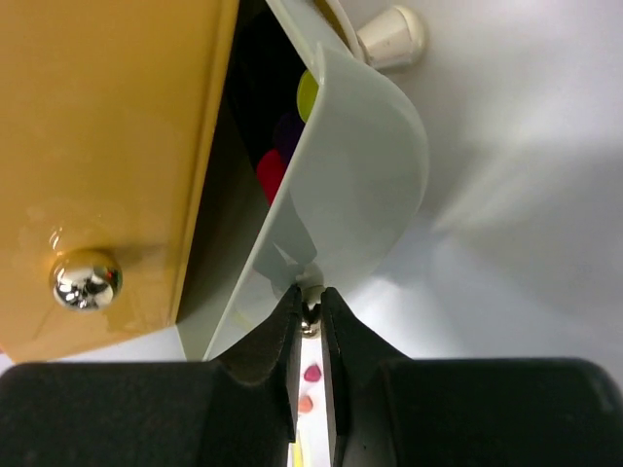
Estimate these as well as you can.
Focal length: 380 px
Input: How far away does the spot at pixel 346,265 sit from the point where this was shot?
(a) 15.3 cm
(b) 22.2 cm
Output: a
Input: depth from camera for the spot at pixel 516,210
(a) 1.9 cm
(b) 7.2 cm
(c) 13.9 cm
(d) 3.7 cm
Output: c
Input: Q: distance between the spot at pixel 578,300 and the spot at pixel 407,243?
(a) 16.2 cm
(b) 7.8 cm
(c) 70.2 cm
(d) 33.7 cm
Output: b
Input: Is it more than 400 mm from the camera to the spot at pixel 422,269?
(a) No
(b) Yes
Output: a
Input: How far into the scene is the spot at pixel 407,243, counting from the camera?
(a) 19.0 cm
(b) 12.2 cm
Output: a
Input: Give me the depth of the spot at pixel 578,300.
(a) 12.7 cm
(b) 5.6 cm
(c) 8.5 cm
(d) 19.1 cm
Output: a
